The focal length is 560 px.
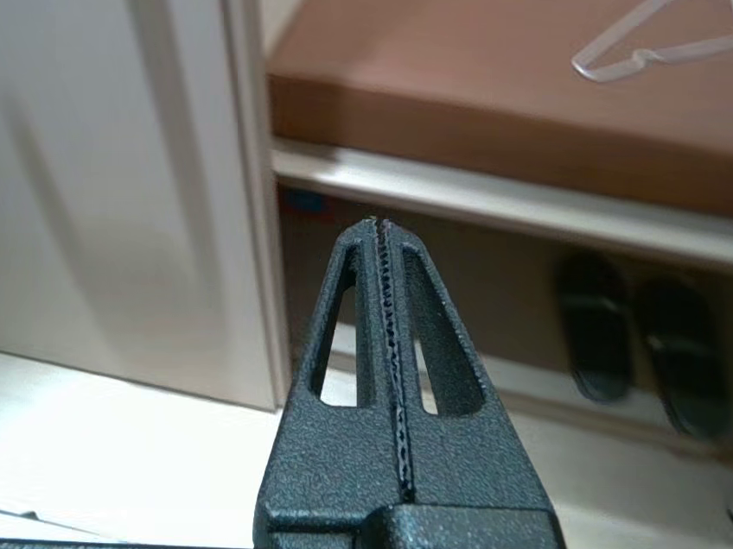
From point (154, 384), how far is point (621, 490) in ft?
2.473

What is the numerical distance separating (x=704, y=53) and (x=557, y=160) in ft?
0.727

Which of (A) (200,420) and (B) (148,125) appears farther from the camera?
(A) (200,420)

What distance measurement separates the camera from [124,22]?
1.332ft

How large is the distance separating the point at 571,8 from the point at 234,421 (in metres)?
0.749

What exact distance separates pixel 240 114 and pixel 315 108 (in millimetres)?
170

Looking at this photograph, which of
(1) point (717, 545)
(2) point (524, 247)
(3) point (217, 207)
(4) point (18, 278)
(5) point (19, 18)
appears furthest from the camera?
(2) point (524, 247)

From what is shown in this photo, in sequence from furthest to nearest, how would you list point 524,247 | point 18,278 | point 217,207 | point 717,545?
1. point 524,247
2. point 717,545
3. point 18,278
4. point 217,207

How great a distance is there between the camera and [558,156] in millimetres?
598

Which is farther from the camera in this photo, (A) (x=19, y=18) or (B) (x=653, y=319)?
(B) (x=653, y=319)

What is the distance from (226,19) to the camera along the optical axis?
1.298 ft

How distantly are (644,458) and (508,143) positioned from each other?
0.602 m

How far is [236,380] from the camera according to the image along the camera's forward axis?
2.729ft

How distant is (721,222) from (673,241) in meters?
0.063

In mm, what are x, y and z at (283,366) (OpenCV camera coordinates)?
(-124, 131, 795)

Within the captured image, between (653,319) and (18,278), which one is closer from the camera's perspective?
(18,278)

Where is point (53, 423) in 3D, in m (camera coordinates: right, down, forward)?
(-0.504, 0.239, 0.854)

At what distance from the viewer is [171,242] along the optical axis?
60.4 cm

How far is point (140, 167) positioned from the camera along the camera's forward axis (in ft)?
1.710

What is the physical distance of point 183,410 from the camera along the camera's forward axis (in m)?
0.882

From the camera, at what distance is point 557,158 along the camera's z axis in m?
0.600

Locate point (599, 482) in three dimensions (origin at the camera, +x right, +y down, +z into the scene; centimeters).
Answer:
(35.3, 31.9, 89.1)

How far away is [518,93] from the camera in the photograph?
0.582 metres
